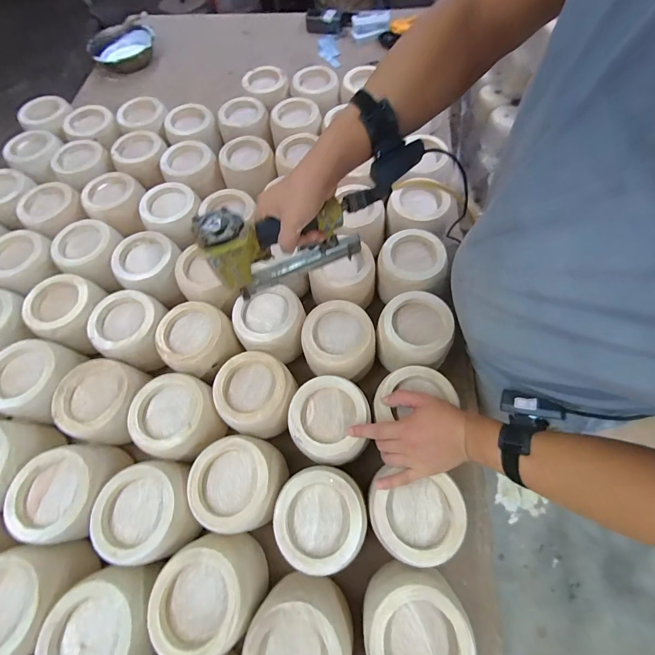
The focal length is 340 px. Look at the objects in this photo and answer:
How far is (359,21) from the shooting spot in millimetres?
1009

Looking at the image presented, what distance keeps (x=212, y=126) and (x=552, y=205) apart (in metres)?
0.799

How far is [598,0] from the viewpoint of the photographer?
0.194 metres

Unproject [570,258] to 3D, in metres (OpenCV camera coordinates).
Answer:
(0.201, -0.058, 0.276)

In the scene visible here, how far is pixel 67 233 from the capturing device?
681 millimetres

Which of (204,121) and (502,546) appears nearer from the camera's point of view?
(204,121)

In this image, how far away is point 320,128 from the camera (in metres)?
0.782

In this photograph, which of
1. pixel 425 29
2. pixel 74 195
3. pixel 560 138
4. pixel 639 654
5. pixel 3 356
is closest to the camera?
pixel 560 138

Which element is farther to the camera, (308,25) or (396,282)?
(308,25)

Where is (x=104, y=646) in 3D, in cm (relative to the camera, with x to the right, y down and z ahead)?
(-27.9, 39.7, 45.5)

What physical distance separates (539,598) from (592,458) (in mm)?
993

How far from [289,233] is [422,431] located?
1.065 ft

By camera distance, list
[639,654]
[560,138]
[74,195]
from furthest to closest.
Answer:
[639,654], [74,195], [560,138]

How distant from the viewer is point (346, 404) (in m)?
0.566

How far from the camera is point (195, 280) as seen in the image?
2.133ft

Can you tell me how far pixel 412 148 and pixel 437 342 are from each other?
30.2 cm

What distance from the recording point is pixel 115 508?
1.700 ft

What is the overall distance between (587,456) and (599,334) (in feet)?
0.479

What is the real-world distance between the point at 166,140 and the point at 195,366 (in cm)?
57.6

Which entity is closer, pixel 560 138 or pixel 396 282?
pixel 560 138

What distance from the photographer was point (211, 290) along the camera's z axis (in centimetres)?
63.6

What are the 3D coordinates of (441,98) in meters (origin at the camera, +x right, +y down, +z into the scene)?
(0.132, -0.267, 0.378)

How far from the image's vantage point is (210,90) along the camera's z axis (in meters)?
1.032
